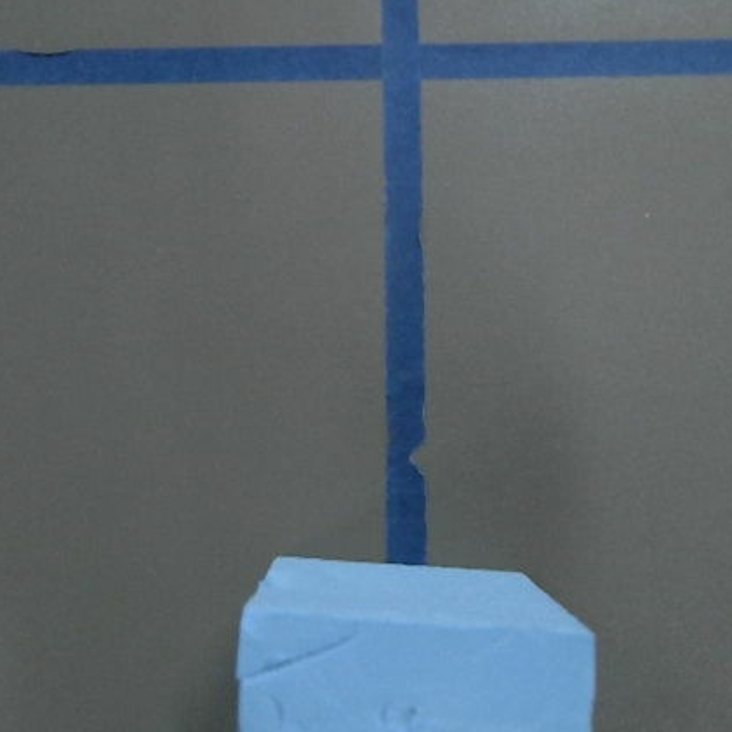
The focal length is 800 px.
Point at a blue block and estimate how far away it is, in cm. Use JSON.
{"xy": [348, 645], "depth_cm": 13.1}
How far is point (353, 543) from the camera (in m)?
0.195
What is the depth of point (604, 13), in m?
0.211
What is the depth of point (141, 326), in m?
0.204
